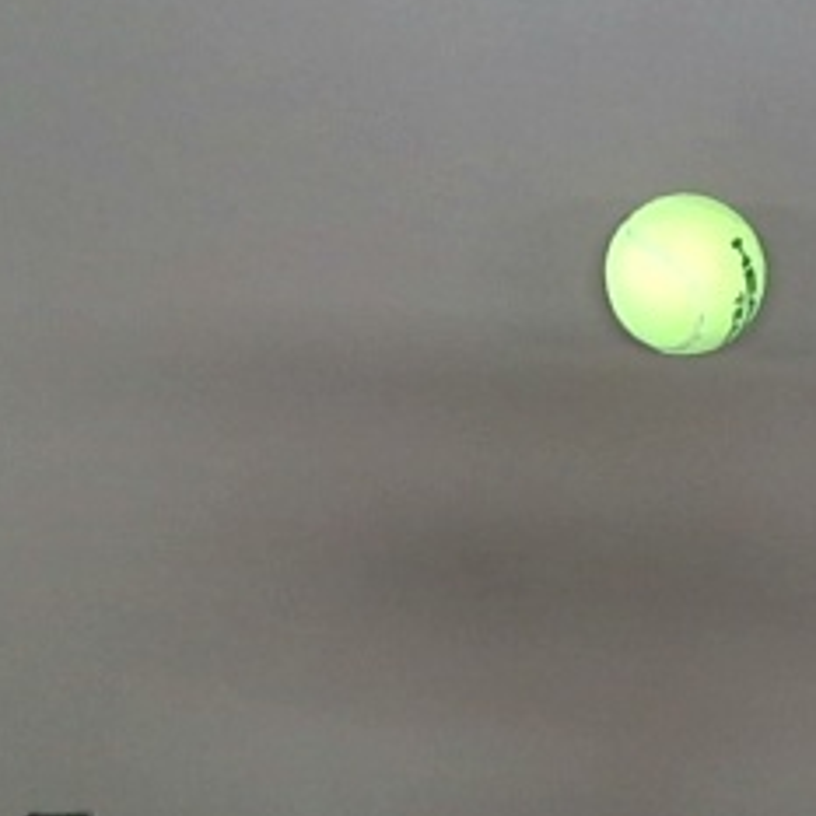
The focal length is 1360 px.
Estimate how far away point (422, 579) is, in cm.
62.8
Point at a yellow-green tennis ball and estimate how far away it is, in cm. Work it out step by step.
Position in the image: (688, 271)
Edge pixels: (607, 273), (765, 273)
Size in the image = 765 - 607 = 158 px
Physical size ~ 6.4 cm
Depth = focal length * physical size / size in the image = 1360 * 6.4 / 158 = 55.1 cm
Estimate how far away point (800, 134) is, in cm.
58.0
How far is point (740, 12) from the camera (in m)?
0.571
